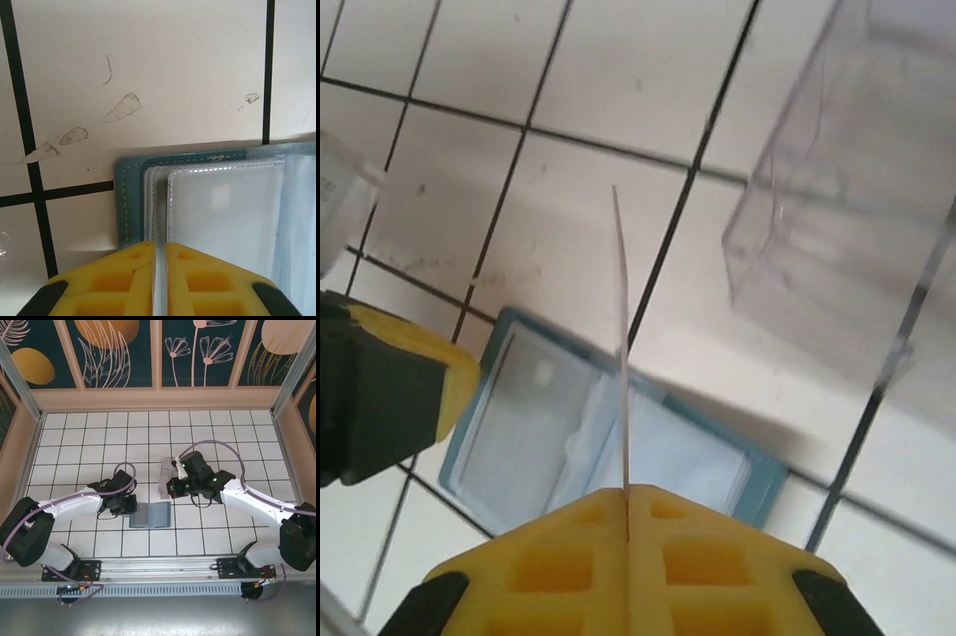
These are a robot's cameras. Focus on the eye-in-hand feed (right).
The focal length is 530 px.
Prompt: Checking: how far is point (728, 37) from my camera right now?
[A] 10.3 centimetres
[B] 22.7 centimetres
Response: [B] 22.7 centimetres

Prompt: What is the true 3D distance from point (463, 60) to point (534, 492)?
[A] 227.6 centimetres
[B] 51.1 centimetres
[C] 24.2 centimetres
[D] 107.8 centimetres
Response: [C] 24.2 centimetres

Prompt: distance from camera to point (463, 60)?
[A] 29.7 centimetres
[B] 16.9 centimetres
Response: [A] 29.7 centimetres

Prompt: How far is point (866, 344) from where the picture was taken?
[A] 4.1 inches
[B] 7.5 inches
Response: [B] 7.5 inches

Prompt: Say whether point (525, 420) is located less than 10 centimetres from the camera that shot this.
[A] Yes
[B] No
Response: [B] No

